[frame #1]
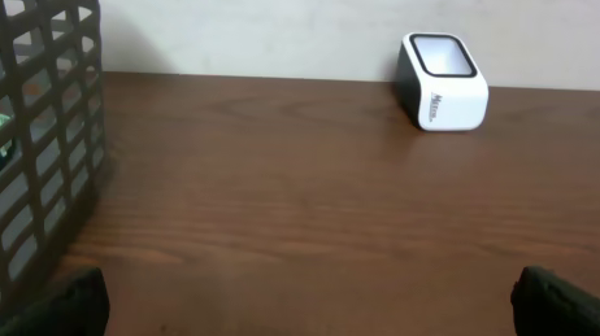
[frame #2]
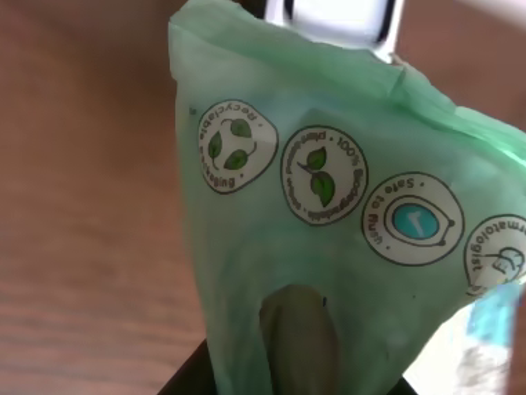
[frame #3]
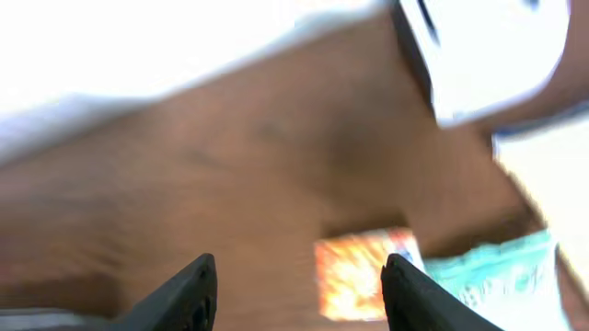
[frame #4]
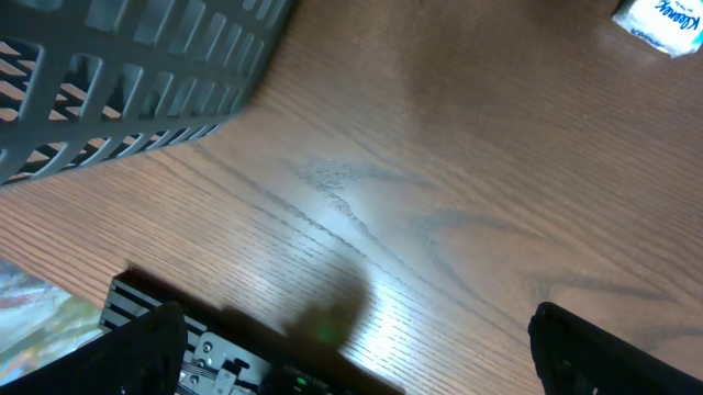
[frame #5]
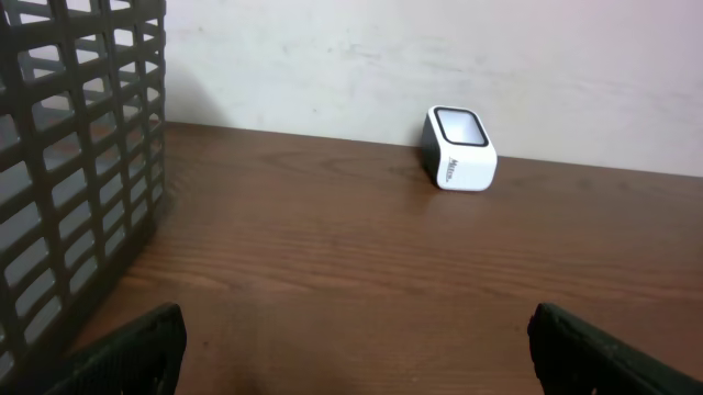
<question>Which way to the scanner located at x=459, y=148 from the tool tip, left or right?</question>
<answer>right</answer>
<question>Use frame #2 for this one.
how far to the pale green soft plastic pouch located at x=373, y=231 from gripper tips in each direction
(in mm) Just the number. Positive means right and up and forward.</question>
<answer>(+18, +32, -1)</answer>
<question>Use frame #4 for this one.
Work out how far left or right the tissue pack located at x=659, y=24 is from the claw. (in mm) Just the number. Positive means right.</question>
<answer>+202</answer>
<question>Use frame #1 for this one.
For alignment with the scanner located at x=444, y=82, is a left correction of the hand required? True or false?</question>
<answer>false</answer>
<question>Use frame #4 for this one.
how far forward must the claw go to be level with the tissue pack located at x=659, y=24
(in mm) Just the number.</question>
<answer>190</answer>
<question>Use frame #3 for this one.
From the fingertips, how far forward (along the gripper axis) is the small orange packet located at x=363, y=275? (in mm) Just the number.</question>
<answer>94</answer>
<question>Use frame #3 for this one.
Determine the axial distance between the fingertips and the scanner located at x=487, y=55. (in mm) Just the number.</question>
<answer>153</answer>
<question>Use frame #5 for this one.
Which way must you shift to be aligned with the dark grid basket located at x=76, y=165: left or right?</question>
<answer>left</answer>
